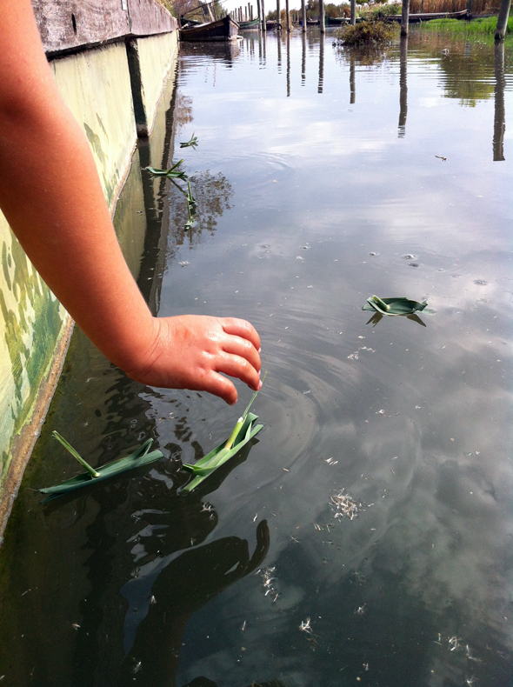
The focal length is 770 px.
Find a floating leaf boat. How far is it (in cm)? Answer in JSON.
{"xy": [102, 470], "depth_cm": 91.7}
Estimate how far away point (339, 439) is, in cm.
99.1
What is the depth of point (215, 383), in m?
0.70
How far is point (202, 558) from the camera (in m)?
0.85
